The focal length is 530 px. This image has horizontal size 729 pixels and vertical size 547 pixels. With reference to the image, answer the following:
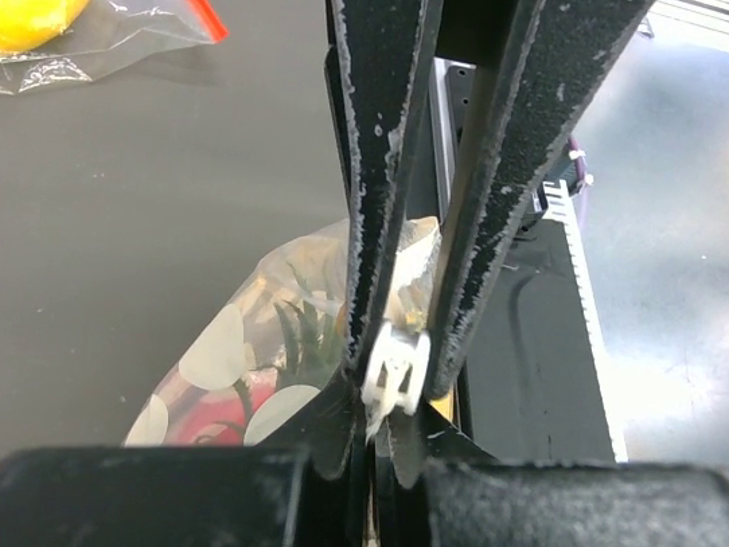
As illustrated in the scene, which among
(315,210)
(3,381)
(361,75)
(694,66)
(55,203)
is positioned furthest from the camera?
(694,66)

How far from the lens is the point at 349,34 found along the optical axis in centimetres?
7.3

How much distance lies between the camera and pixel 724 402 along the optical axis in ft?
1.465

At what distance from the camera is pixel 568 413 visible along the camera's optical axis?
0.395 m

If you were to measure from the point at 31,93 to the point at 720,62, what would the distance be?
2.649ft

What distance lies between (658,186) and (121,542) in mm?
626

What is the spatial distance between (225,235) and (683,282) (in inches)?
16.77

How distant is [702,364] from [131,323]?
1.547 feet

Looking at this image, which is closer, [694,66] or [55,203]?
[55,203]

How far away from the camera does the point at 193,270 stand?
1.221 feet

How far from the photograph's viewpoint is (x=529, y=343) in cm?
41.5

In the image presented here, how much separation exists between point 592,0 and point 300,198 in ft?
1.207

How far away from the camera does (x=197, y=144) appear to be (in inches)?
16.60

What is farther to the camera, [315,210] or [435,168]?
[435,168]

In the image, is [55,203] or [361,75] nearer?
[361,75]

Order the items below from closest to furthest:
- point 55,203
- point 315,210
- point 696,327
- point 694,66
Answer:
1. point 55,203
2. point 315,210
3. point 696,327
4. point 694,66

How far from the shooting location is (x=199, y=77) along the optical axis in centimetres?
45.3

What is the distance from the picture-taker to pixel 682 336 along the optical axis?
467mm

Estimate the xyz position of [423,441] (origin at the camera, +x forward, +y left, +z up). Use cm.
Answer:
(8.1, -0.9, -2.6)

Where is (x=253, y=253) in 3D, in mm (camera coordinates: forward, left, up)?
(392, 82, 15)

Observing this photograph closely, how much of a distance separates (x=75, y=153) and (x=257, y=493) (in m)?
0.423

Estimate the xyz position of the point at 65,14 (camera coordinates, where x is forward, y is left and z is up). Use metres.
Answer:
(0.402, 0.227, 0.197)

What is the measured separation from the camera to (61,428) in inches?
12.03
